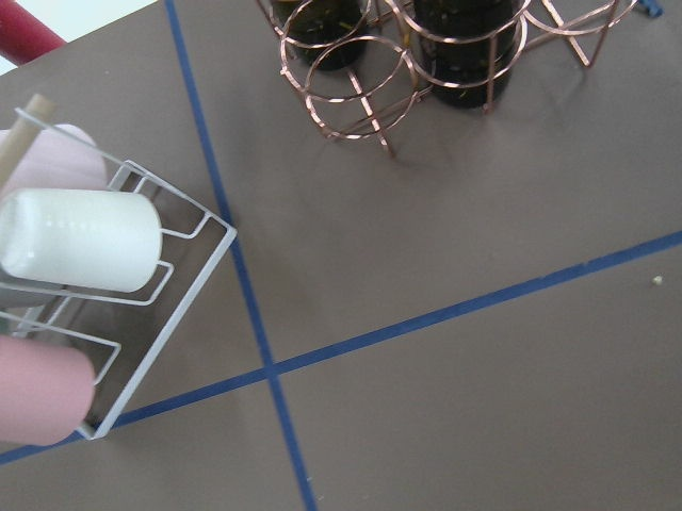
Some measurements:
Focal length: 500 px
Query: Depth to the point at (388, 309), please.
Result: approx. 405 mm
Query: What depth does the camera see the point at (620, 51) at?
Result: approx. 390 mm
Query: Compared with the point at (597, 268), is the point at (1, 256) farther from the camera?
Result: no
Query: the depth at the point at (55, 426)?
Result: approx. 356 mm
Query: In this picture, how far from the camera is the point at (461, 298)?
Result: approx. 393 mm
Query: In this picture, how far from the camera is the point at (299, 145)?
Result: approx. 447 mm
